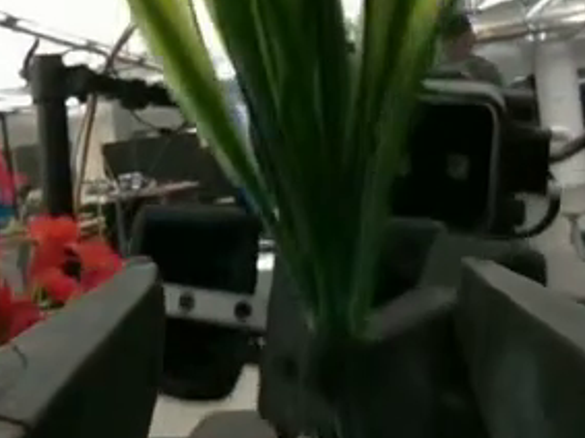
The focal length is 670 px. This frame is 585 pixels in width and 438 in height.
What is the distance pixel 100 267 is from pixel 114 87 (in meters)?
0.789

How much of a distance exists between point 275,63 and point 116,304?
0.043 meters

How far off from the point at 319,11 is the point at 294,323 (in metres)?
0.105

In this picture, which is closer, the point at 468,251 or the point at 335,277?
the point at 335,277

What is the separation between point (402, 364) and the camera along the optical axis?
0.455ft

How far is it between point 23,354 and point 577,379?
0.060m

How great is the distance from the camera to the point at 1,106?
4495 millimetres

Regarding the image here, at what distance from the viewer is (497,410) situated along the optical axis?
96 millimetres

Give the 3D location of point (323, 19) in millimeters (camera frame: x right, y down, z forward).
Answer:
(5, -30, 99)

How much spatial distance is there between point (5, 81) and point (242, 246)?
4810 mm

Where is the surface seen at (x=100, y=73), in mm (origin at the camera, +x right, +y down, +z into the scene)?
(-321, -242, 1081)

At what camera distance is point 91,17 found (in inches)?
186.69

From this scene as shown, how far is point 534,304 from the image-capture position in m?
0.089

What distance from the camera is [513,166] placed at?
0.215 meters

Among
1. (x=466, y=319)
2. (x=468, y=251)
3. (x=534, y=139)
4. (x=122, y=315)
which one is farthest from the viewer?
(x=534, y=139)

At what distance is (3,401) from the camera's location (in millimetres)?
61

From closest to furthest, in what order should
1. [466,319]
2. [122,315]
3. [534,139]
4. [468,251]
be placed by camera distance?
[122,315] → [466,319] → [468,251] → [534,139]

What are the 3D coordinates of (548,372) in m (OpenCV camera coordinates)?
(0.030, 0.018, 0.082)

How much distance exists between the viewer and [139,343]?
89 millimetres

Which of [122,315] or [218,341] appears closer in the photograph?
[122,315]

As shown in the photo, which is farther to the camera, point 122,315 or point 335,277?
point 335,277

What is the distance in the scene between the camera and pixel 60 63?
1.033 metres

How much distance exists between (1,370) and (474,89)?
184mm
